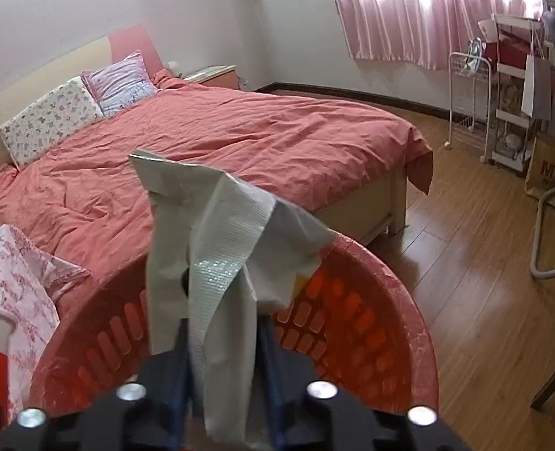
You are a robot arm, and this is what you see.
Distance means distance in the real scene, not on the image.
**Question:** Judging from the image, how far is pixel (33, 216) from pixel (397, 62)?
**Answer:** 239.5 cm

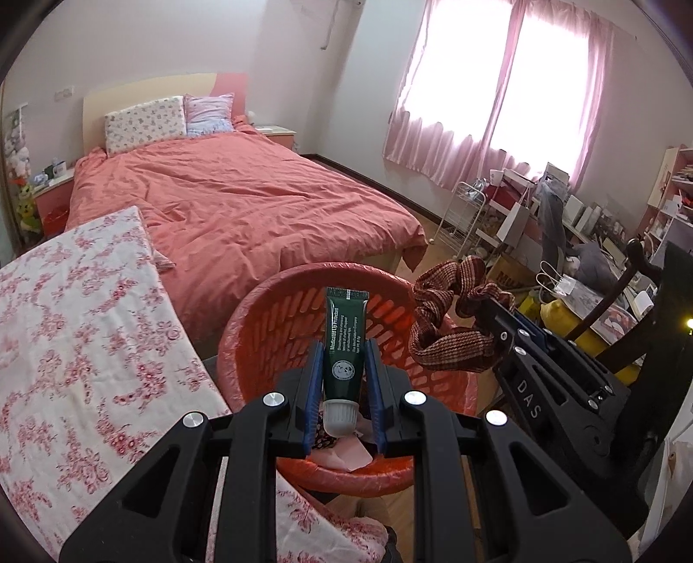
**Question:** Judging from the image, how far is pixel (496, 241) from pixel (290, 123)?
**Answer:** 243.2 cm

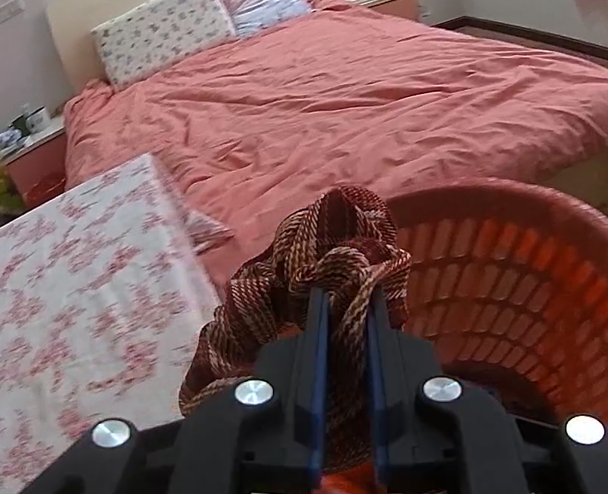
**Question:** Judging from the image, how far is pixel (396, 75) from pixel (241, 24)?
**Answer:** 122.0 cm

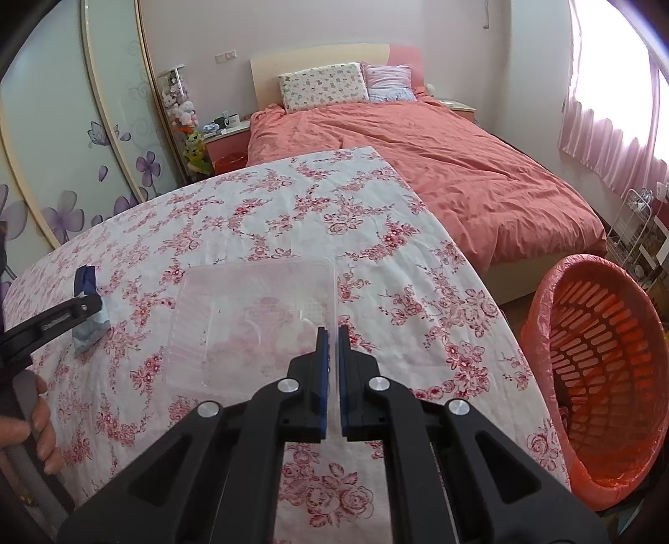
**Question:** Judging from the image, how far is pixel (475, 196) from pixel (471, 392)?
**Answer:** 72.9 cm

